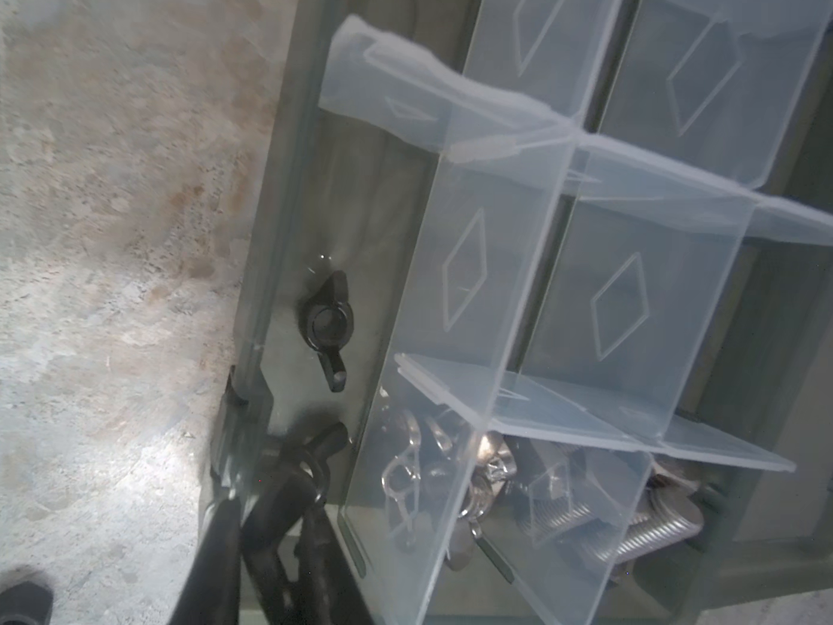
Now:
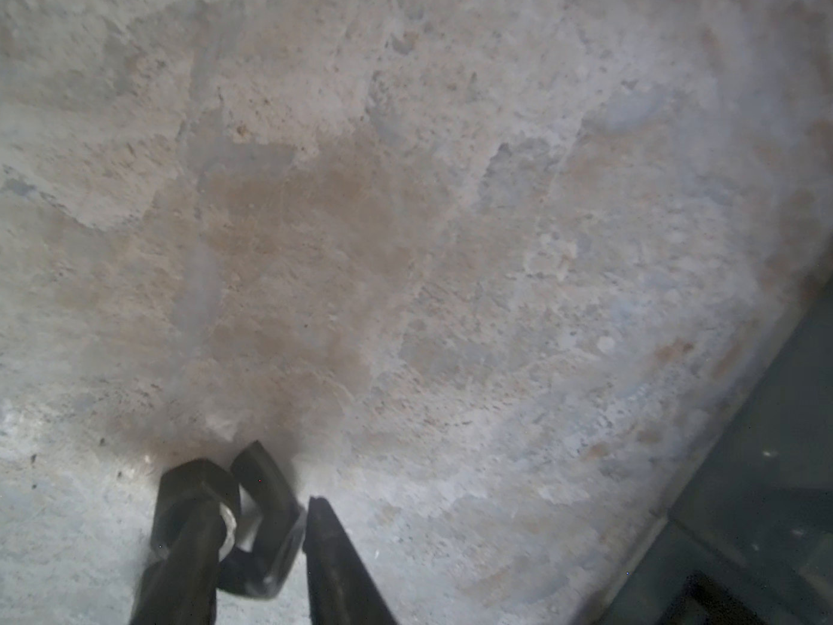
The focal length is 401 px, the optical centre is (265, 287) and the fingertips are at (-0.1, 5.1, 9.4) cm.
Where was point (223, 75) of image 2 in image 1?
out of view
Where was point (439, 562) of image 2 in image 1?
[60, 417]
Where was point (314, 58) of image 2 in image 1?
out of view
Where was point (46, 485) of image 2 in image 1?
out of view
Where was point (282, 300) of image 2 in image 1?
out of view
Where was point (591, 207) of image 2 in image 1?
[47, 97]
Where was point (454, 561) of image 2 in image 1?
[73, 413]
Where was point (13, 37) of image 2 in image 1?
out of view
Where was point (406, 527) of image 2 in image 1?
[15, 394]
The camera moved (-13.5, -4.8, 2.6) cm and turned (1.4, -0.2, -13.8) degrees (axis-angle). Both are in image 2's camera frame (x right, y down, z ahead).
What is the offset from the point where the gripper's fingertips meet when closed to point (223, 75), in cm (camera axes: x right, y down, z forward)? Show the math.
Match in image 1: out of view, so can't triangulate
Depth ≈ 8.5 cm
Right of the camera ≈ -0.9 cm
Down from the camera ≈ -4.2 cm
From the fingertips = (right, down, depth) − fingertips = (-0.9, -4.2, 8.5) − (-0.1, 5.1, 9.4) = (-0.8, -9.3, -0.9) cm
If I closed now, would that point be between the fingertips? no
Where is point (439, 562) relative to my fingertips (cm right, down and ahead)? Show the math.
Match in image 1: (60, 417)
Lens distortion: small
Without the rotation = (60, 417) rotated by (-1.4, 0.2, 13.8) degrees = (34, 375)
Disparity in x = 34 − 439 = -405 px
Pixels from centre = 34 − 265 = -231 px
Depth = (focal length × move right − pixels from centre × move ahead) ÷ disparity = (401 × (-13.5) − (-231) × 2.6) ÷ (-405) = (-5413.5 − (-600.6)) ÷ (-405) = -4812.9 ÷ (-405) = 11.9 cm
Right of the camera ≈ 5.2 cm
Down from the camera ≈ 7.6 cm
From the fingertips = (right, down, depth) − fingertips = (5.2, 7.6, 11.9) − (-0.1, 5.1, 9.4) = (5.3, 2.5, 2.5) cm
If I closed now, would that point be between the fingertips? no
